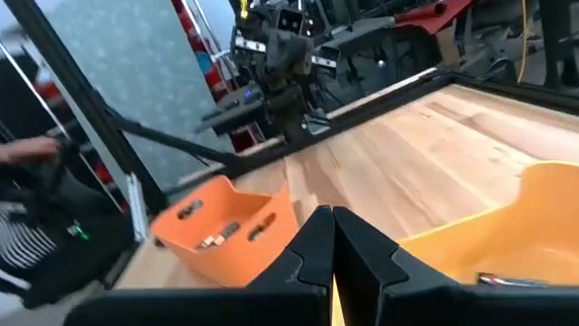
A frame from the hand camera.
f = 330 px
range delta the surface at (77, 201) minus the surface at (479, 260) (meters): 0.574
more remote of the surface at (173, 222) and the surface at (165, 10): surface at (165, 10)
the surface at (150, 119) depth from viewpoint (meters): 2.324
closer to viewer the surface at (281, 64) vs the surface at (285, 222): surface at (285, 222)
distance from the surface at (479, 260) to the surface at (150, 119) (meters): 2.369
